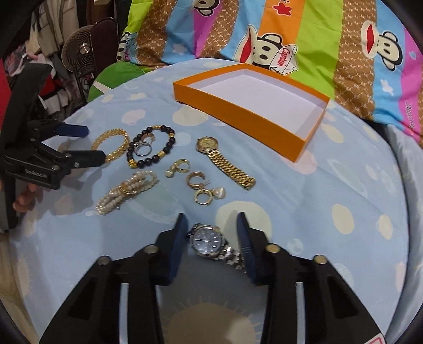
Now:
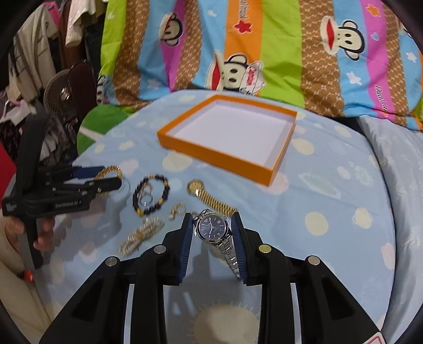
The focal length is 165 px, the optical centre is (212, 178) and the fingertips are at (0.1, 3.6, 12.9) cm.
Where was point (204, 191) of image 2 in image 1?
[217, 151]
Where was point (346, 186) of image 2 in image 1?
[373, 187]
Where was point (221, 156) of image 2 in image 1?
[244, 113]
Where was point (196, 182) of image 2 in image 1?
[209, 140]
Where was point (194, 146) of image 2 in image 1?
[214, 99]
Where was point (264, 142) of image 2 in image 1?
[292, 117]
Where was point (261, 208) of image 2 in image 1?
[284, 185]
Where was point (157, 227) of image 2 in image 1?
[149, 183]
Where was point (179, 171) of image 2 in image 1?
[190, 126]
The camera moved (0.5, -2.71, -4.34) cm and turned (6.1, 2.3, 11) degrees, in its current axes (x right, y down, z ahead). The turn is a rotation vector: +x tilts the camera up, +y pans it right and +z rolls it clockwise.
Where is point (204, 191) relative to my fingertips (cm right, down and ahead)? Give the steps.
In image 1: (217, 151)
Lens distortion: small
Without the rotation = (217, 151) rotated by (-6.1, -2.3, -11) degrees = (207, 169)
Disparity in y = 169 - 191 = -22 px
Pixels from centre = 169 - 178 = -9 px
Depth = (focal length * move down - pixels from centre * move ahead) / disparity = (165 * (-2.71) - (-9) * (-4.34)) / (-22) = (-447.15 - 39.06) / (-22) = -486.21 / (-22) = 22.1 cm
Right of the camera = (x - centre x) * depth / focal length = (204 - 212) * 22.1 / 165 = -1.1 cm
Down from the camera = (y - centre y) * depth / focal length = (191 - 178) * 22.1 / 165 = 1.7 cm
Offset = (right, down, depth) - fingertips = (-1.1, 1.7, 22.1) - (0.1, 3.6, 12.9) = (-1.2, -1.9, 9.2) cm
Between the fingers? no
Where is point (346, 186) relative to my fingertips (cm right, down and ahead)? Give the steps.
In image 1: (373, 187)
Lens distortion: too large to triangulate
Depth by eye: about 19.7 cm
Right of the camera: about 21.3 cm
Down from the camera: about 1.3 cm
Offset = (right, down, depth) - fingertips = (21.3, 1.3, 19.7) - (0.1, 3.6, 12.9) = (21.2, -2.3, 6.8) cm
Between the fingers? no
